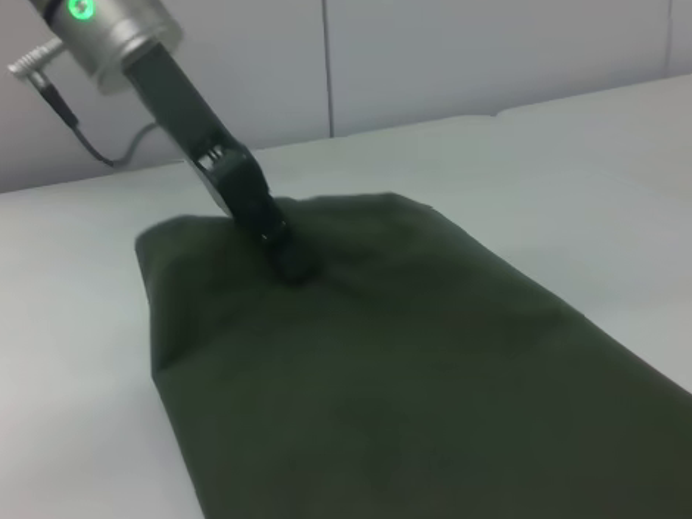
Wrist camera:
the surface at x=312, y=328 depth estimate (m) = 0.492
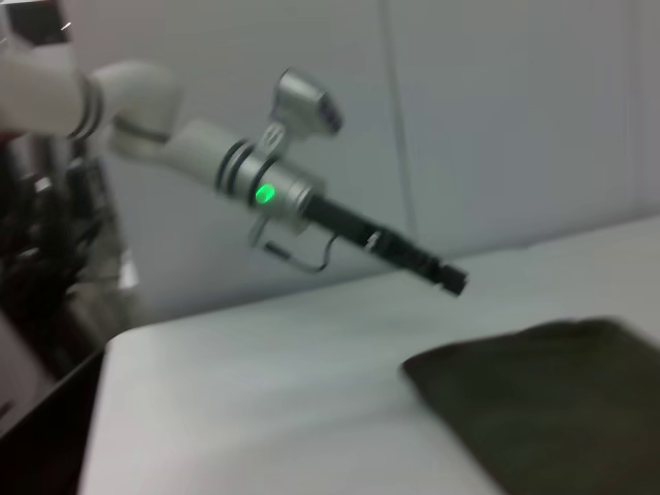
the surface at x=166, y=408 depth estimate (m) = 0.590
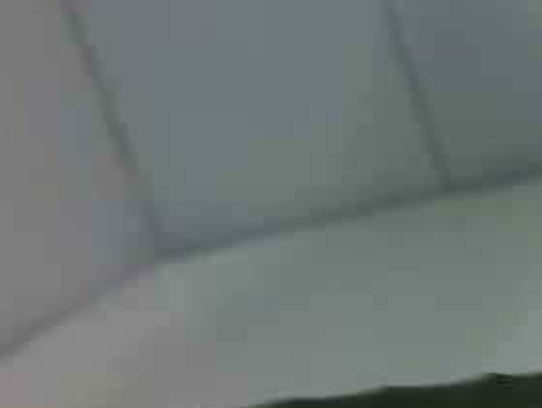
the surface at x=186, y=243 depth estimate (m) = 1.309
